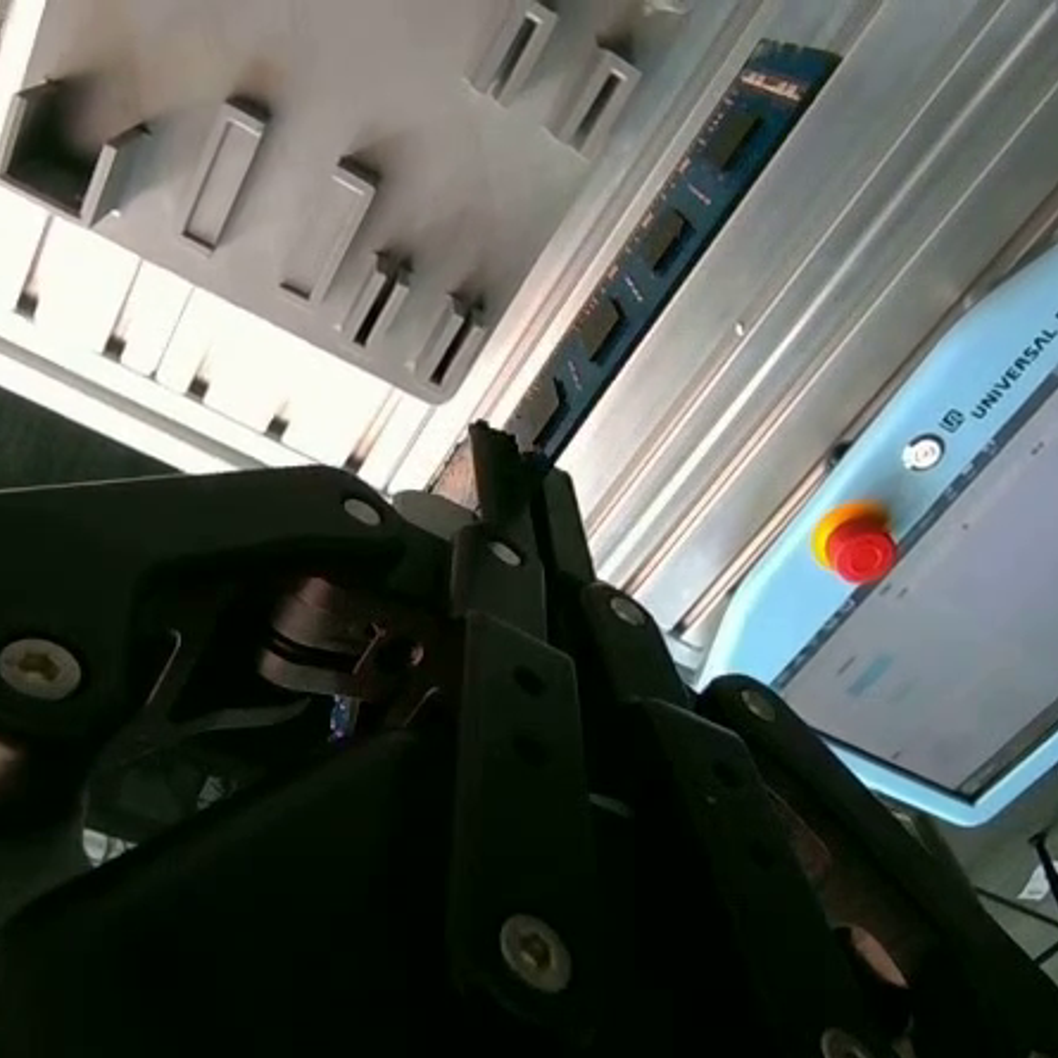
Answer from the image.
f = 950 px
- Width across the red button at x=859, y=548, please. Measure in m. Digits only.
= 0.028
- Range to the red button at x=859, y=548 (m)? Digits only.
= 0.420
